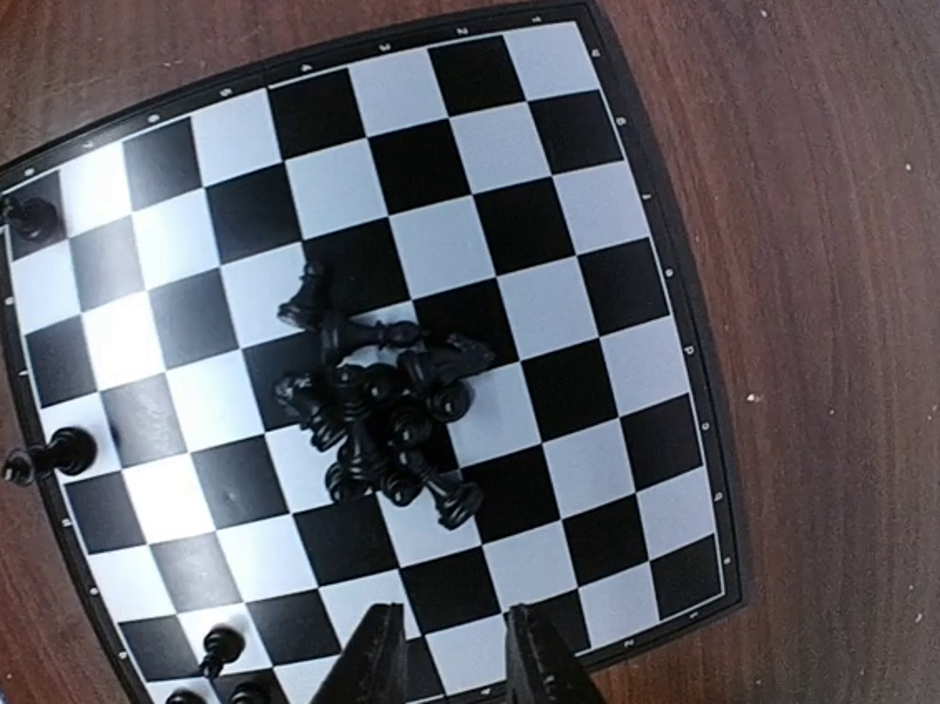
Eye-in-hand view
| planar fingertip move to the board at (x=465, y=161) | 5 mm right / 63 mm up |
| lateral gap from the fingertips to the pawn at (x=70, y=452) | 145 mm left |
| TCP to the board along tool axis | 148 mm |
| remaining stroke from fingertips to the pawn at (x=70, y=452) | 82 mm |
